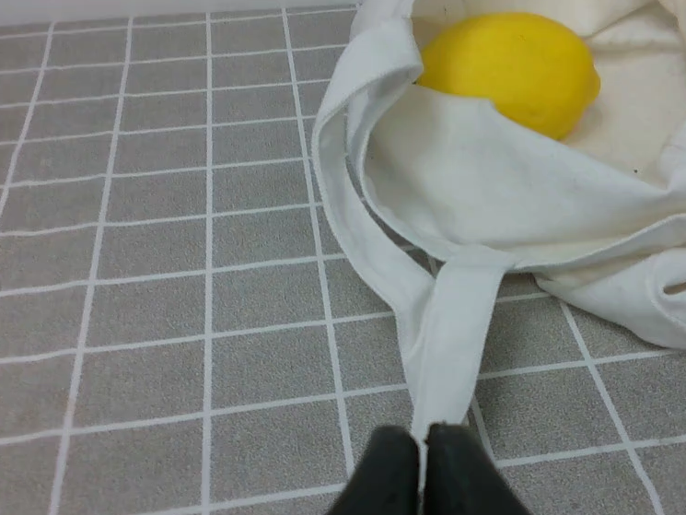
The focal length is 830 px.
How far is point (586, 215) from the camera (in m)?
0.304
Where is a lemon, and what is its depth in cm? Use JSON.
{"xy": [508, 59], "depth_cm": 35.0}
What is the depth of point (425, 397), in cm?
26.9
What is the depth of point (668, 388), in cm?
30.3
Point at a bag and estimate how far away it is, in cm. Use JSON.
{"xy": [640, 211], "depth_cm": 29.3}
